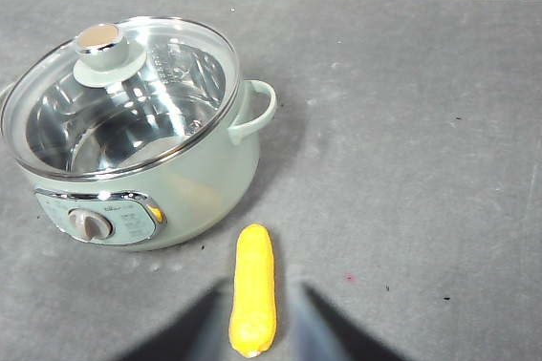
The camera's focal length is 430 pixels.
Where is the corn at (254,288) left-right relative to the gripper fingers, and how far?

0.4 in to the left to line up with the corn at (254,288).

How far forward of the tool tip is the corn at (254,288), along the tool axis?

Around 8.7 in forward.

